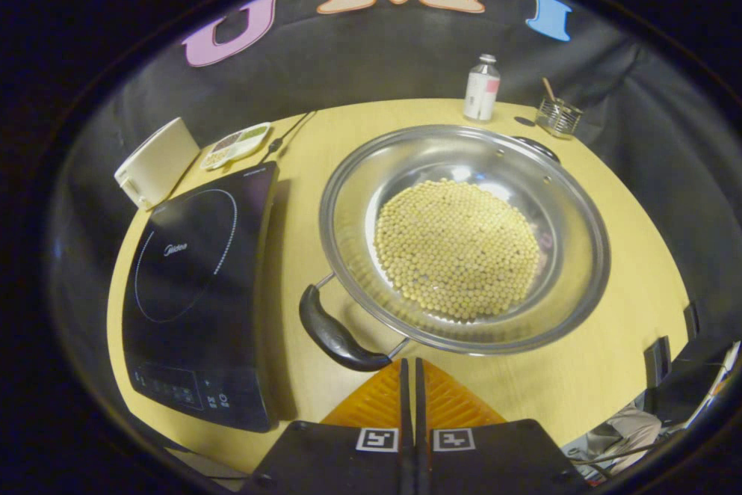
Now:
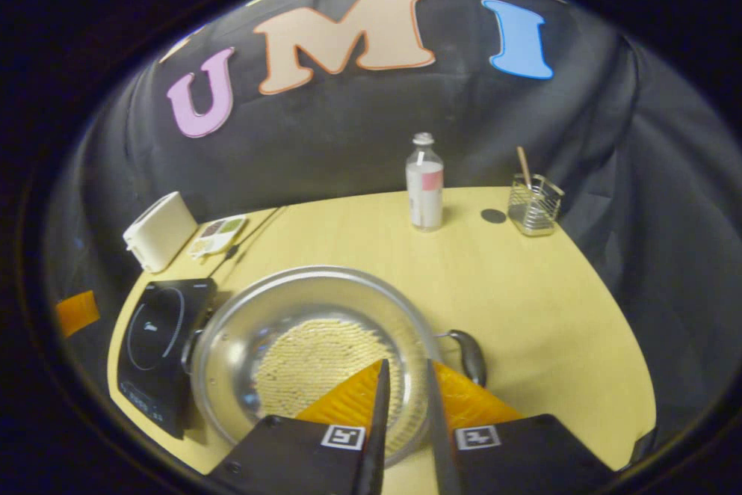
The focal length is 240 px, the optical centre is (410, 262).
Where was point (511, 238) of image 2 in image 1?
[543, 137]
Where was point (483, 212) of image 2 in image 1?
[516, 118]
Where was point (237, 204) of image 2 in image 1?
[251, 119]
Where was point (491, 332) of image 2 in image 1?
hidden
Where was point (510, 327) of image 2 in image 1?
hidden
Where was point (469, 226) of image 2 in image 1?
[509, 125]
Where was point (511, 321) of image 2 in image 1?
hidden
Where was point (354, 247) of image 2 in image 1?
hidden
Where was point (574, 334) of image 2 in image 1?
[610, 206]
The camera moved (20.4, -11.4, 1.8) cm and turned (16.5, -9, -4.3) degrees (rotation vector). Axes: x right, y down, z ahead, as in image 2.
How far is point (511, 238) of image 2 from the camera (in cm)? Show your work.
In image 1: (543, 137)
Lens distortion: too large to triangulate
Depth by eye ≈ 41.3 cm
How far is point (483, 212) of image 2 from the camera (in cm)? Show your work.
In image 1: (516, 118)
Lens distortion: too large to triangulate
Depth by eye ≈ 48.0 cm
